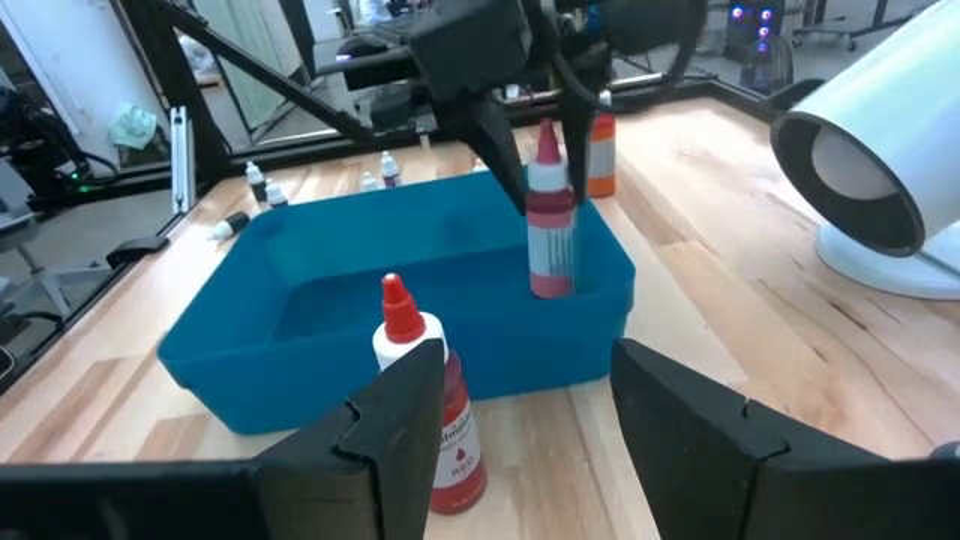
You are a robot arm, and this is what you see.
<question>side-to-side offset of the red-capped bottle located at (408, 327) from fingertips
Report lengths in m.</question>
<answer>Left by 0.035 meters</answer>
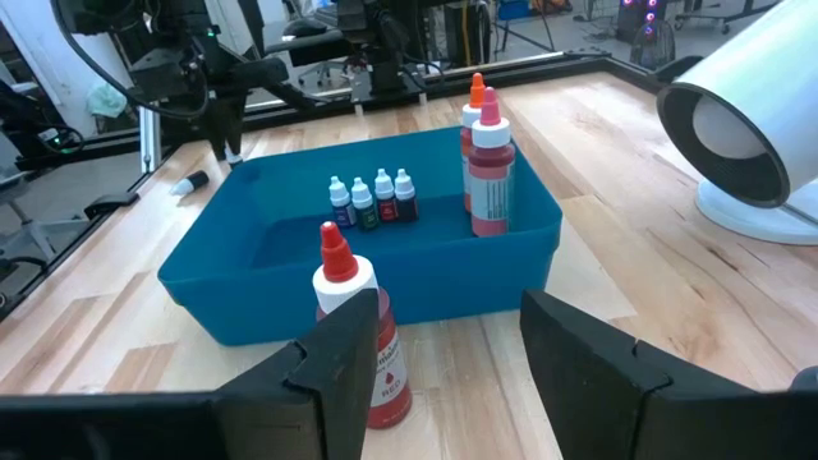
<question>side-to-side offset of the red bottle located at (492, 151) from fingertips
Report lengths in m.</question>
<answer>Right by 0.050 meters</answer>
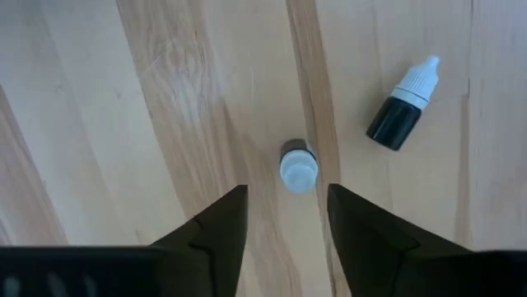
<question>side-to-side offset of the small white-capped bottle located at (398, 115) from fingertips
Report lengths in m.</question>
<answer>Right by 0.056 meters</answer>
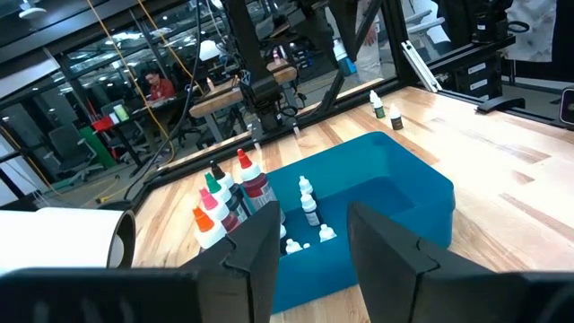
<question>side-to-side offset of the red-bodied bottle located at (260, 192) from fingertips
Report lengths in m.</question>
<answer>Left by 0.049 meters</answer>
